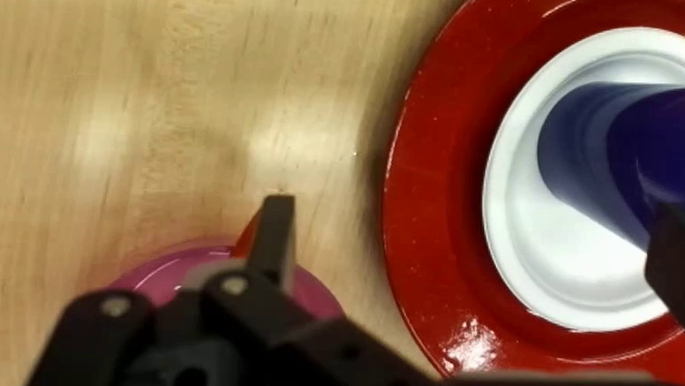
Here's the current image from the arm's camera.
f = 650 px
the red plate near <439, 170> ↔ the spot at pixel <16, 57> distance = 18 cm
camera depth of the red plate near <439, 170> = 29 cm
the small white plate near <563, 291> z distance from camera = 32 cm
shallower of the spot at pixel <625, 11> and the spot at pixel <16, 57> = the spot at pixel <16, 57>
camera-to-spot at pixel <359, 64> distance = 29 cm
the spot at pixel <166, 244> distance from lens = 29 cm
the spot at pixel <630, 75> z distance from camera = 31 cm
